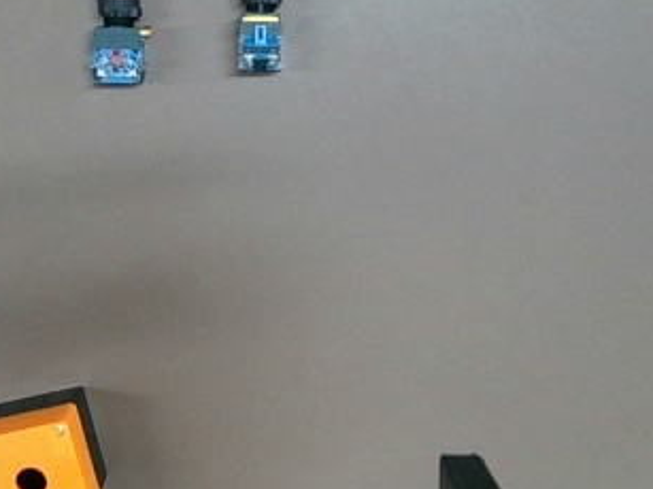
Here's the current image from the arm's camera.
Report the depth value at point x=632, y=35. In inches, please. 24.0in
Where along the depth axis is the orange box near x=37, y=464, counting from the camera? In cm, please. 57.7cm
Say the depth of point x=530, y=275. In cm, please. 64.6cm
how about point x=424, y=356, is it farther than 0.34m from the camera Yes
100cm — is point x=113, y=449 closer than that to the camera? Yes
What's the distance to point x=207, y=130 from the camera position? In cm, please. 59.4cm
